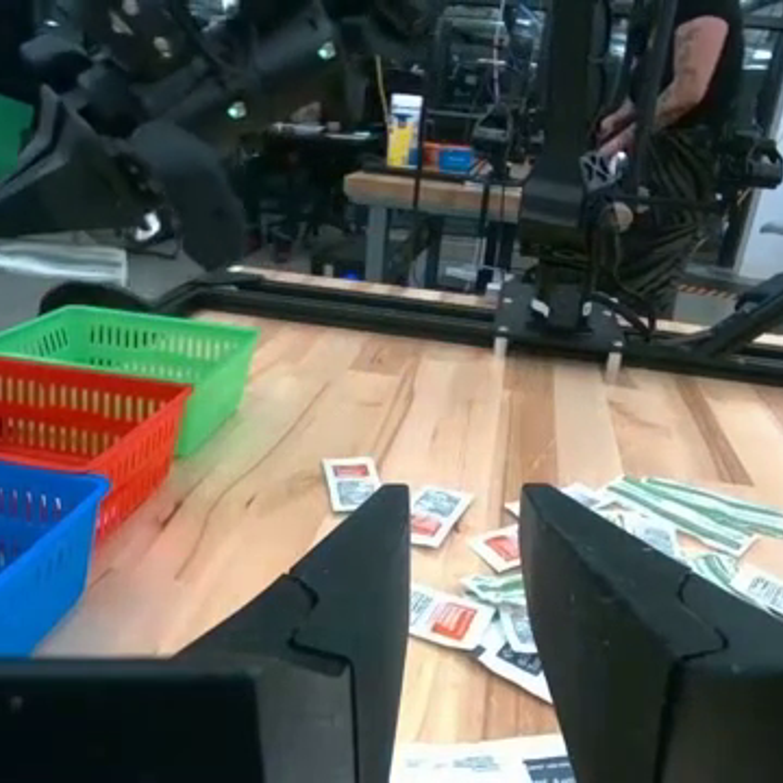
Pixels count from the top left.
Which way is the long green-striped strip at pixel 721,536 from the fingertips, left or right, and how far, in mm? Format: JSON Use signs: + is right.
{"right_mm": 173}
In the direction the gripper is pointing, how far off is the long green-striped strip at pixel 721,536, in mm? Format: JSON
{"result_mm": 261}
In the wrist camera image, does the gripper need to move up or down to point straight at the long green-striped strip at pixel 721,536? Format: JSON
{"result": "down"}
